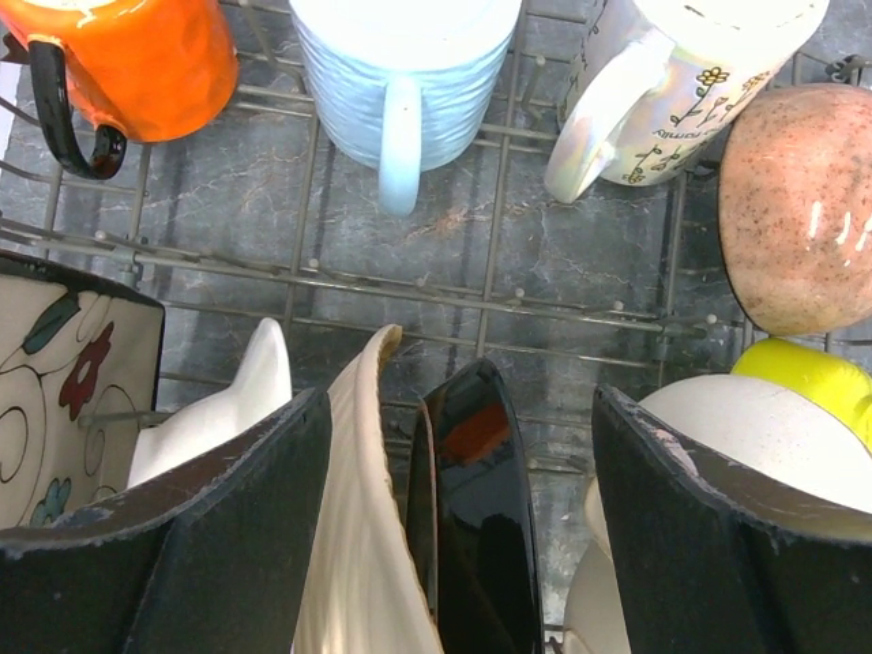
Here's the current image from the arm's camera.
1. From the tips of the fingers, how far forward along the approach axis is the ribbed glossy orange mug located at <142, 51>?
Options: 0.278 meters | 0.102 meters | 0.169 meters
0.169 meters
2. Is the white patterned mug located at <676, 60> on the left or right of the gripper as seen in the photo?
Options: left | right
right
3. Determine if the ribbed glossy orange mug located at <142, 51> is positioned left of the end effector.
Options: Yes | No
Yes
4. Relative to the gripper, how far over to the left or right is the speckled tan glazed bowl located at <833, 177>?
Options: left by 0.159 meters | right by 0.159 meters
right by 0.159 meters
5. How far ahead of the fingertips, along the approach axis, is the white patterned mug located at <676, 60>?
Options: 0.740 meters | 0.253 meters | 0.148 meters | 0.433 meters
0.148 meters
